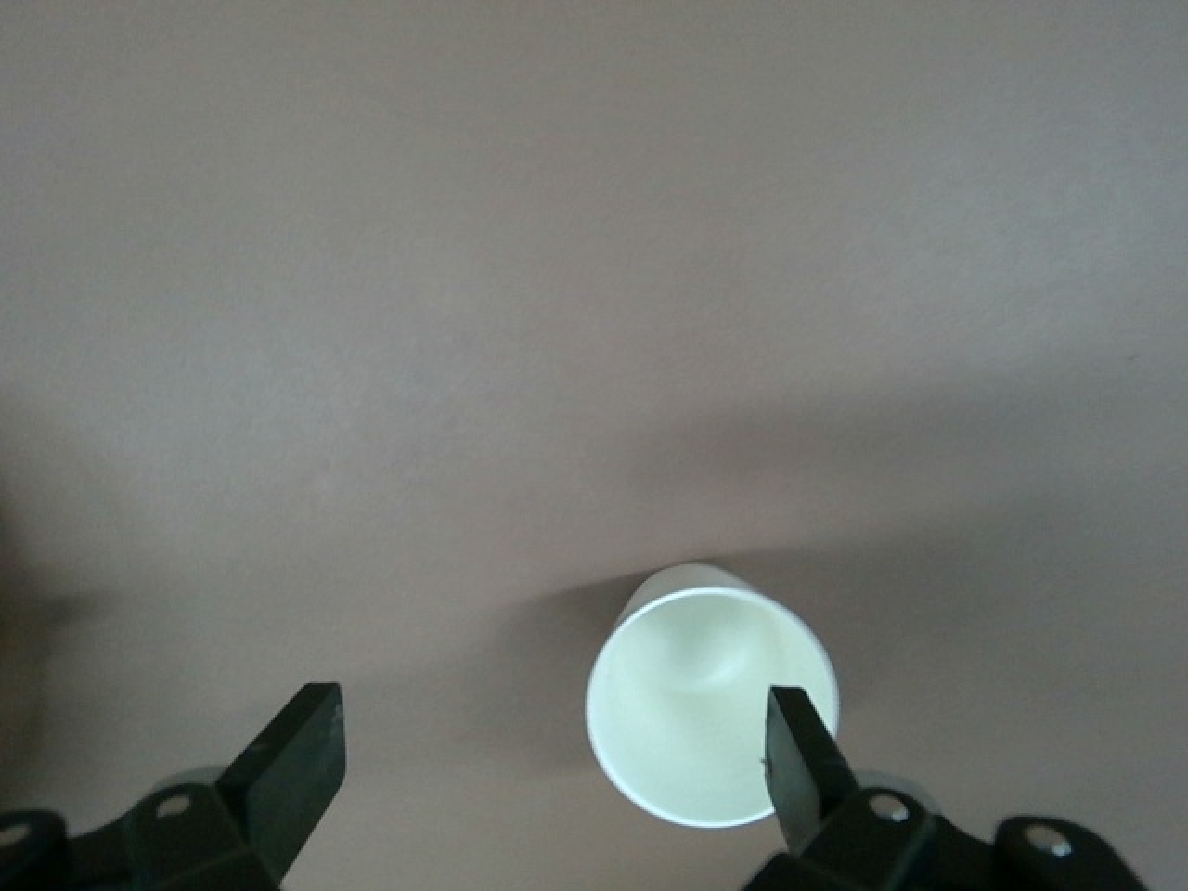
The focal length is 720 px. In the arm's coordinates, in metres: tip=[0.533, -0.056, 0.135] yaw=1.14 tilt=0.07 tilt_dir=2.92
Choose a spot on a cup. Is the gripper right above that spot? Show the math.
Cup: at (695, 650)
Spot straight below the gripper: (581, 592)
Gap right in the picture ≈ 0.048 m
Gap up in the picture ≈ -0.025 m
Picture right, in the arm's axes = (cos(yaw), sin(yaw)) = (cos(1.14), sin(1.14)) = (0.418, 0.909)
Picture up, in the arm's axes = (-sin(yaw), cos(yaw)) = (-0.909, 0.418)
Move = gap right × picture right + gap up × picture up = 0.048 × (0.418, 0.909) + (-0.025) × (-0.909, 0.418) = (0.043, 0.033) m
New position = tip + move = (0.533, -0.056) + (0.043, 0.033) = (0.576, -0.023) m
Distance to move = √(0.043² + 0.033²) = 0.054 m
Lined up (within 0.02 m)? 0.054 ≥ 0.02, so no
